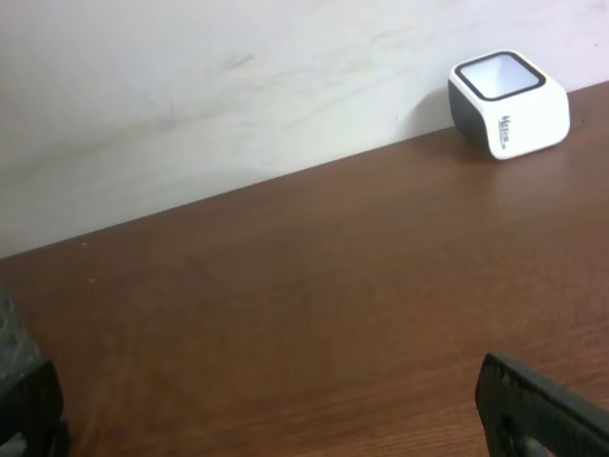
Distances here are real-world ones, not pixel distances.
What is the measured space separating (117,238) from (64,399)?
29.6cm

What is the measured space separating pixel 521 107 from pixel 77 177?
0.59 metres

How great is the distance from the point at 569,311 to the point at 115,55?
56.0 centimetres

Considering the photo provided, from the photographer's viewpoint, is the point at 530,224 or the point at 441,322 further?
the point at 530,224

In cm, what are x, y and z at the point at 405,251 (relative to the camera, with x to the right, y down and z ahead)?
(9.4, 2.2, 40.7)

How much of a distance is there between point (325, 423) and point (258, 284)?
176 millimetres

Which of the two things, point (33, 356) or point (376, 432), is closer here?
point (376, 432)

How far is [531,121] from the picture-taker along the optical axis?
0.48 m

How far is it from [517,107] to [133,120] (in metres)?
0.48

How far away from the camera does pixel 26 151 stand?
0.58 meters

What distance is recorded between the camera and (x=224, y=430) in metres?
0.29

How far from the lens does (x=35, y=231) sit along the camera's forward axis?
25.64 inches

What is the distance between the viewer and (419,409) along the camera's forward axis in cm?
26.9

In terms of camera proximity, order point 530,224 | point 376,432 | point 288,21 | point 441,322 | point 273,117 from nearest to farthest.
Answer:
point 376,432 → point 441,322 → point 530,224 → point 288,21 → point 273,117

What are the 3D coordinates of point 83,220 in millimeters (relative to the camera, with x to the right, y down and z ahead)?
(-353, -12, 650)

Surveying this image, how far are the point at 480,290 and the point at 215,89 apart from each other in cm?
41.5

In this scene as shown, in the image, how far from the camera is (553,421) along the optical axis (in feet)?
0.24

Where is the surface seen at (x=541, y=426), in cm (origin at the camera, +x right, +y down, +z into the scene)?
(4.1, 3.5, 7.6)

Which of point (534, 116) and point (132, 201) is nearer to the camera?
point (534, 116)

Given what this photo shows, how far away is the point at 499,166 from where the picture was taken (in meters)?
0.49

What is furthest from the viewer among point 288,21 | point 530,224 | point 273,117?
point 273,117

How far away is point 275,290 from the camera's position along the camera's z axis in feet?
1.34

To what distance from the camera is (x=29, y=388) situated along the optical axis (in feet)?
0.26
